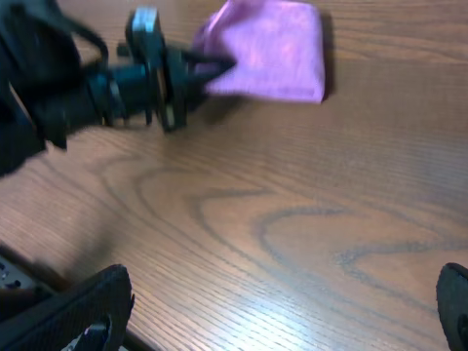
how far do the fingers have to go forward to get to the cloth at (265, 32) The cloth at (265, 32): 14.0 inches.
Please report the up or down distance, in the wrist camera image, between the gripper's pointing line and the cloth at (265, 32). Jog 2.7 inches up.
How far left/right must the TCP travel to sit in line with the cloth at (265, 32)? It's 0.8 inches left.
